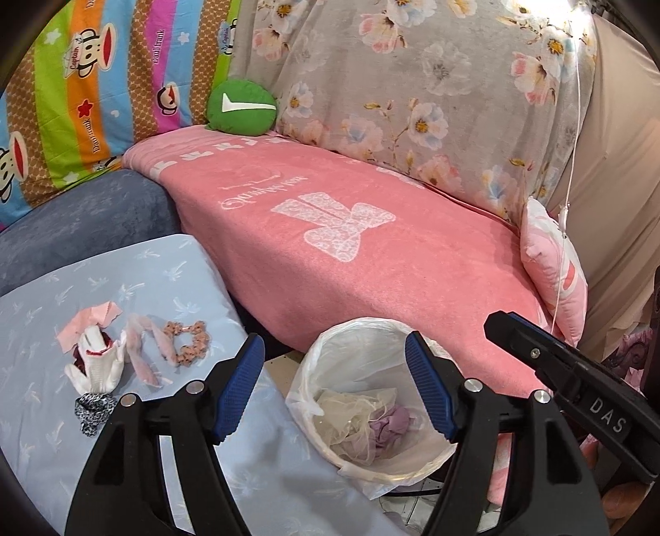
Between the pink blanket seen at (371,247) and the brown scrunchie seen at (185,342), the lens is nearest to the brown scrunchie.
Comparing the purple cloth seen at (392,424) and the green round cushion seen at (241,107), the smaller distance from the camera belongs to the purple cloth.
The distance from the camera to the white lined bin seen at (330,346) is 36.7 centimetres.
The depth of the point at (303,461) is 22.0 centimetres.
